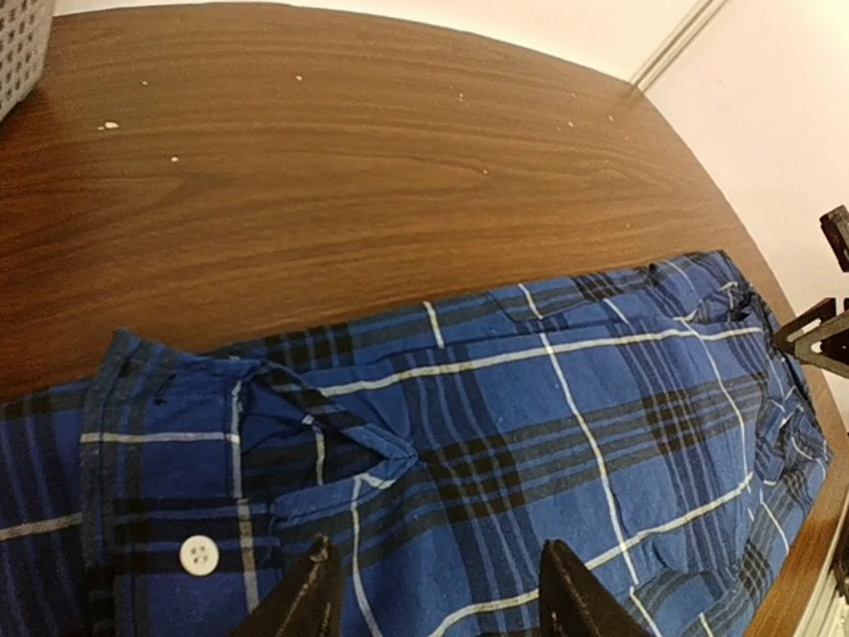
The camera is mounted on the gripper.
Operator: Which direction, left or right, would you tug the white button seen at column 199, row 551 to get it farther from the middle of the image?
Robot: left
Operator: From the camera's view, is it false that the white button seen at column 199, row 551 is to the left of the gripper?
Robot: no
